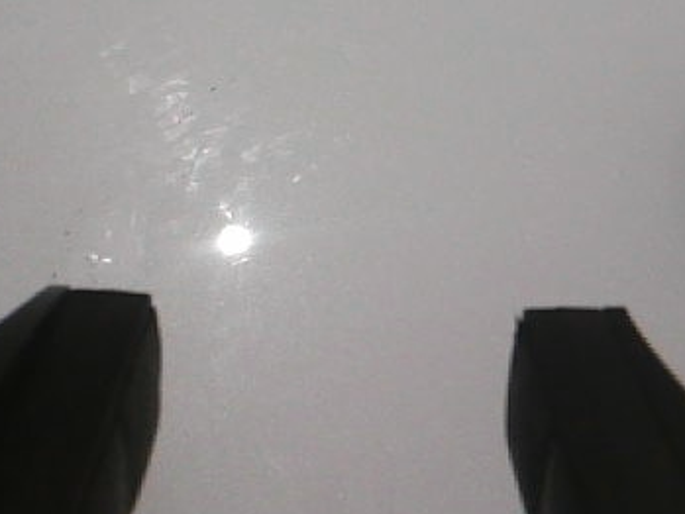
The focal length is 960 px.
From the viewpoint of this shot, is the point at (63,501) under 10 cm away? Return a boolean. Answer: True
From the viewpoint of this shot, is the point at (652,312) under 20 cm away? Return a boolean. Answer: False
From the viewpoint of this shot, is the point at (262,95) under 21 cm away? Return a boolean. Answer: False
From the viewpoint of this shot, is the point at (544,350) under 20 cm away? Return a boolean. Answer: True
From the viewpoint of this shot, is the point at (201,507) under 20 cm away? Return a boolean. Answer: False
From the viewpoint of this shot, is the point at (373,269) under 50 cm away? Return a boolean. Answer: True
